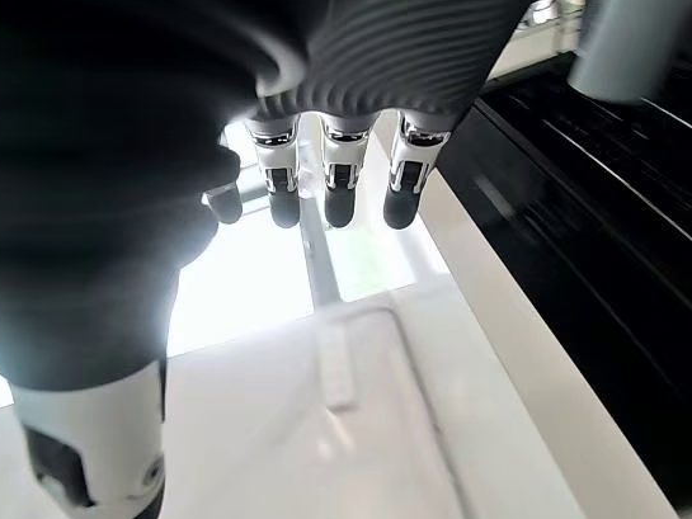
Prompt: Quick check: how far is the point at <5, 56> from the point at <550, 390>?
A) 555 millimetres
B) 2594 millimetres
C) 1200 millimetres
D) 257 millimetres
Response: D) 257 millimetres

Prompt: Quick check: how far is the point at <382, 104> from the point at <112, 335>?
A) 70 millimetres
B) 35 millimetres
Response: A) 70 millimetres

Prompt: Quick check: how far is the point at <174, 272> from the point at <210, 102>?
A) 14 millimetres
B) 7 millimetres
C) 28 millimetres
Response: C) 28 millimetres

